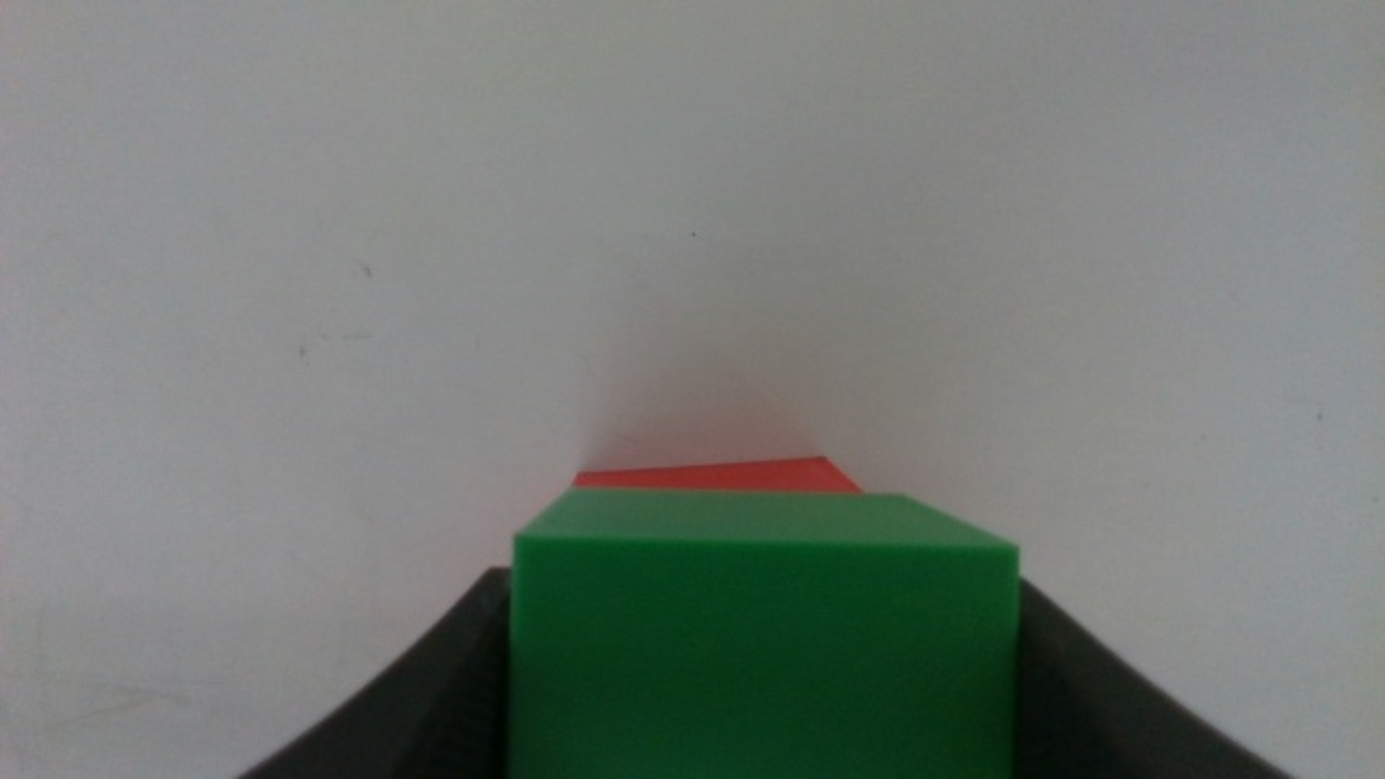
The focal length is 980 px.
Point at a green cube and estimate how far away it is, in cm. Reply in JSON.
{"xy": [762, 635], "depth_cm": 10.5}
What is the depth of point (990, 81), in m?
0.19
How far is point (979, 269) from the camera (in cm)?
19.6
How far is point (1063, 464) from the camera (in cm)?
20.0
